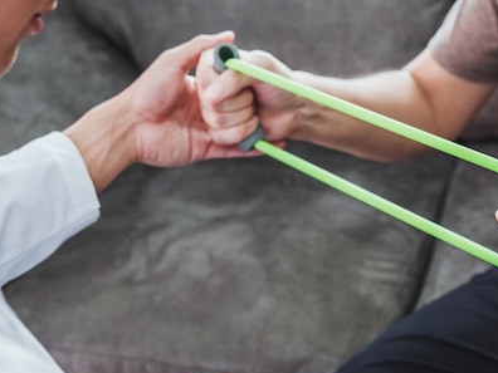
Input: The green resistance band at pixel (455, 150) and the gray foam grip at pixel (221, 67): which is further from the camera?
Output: The gray foam grip.
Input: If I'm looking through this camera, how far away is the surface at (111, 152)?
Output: 150 centimetres.
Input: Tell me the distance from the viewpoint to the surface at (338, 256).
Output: 178 centimetres.
